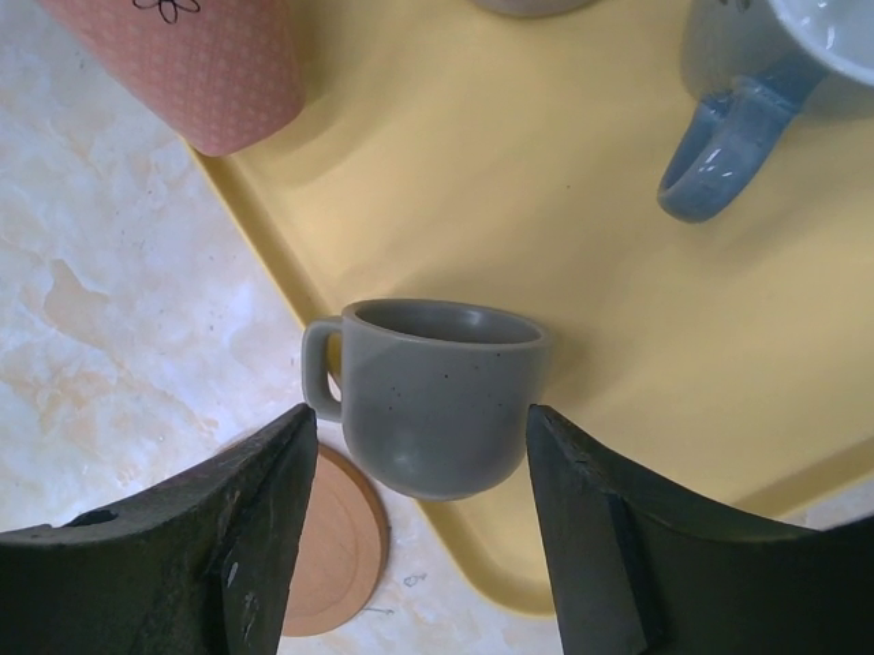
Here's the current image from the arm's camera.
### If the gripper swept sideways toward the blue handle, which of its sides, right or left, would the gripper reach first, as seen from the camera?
Left.

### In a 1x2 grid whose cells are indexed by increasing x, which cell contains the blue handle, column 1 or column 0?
Column 1.

